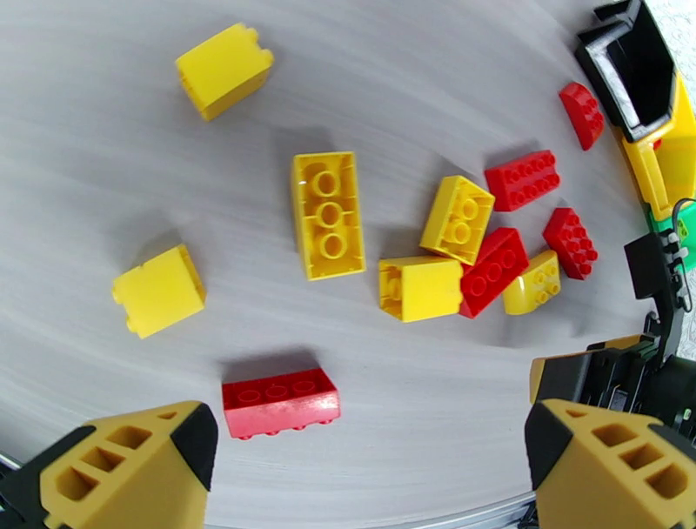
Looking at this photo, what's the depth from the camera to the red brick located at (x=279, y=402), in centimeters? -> Approximately 18 cm
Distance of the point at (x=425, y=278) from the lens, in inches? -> Approximately 8 in
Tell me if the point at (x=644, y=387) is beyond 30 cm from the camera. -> No
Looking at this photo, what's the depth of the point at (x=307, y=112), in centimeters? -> Approximately 20 cm
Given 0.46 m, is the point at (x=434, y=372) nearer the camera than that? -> Yes
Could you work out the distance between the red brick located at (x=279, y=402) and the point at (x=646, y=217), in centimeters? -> Approximately 49 cm
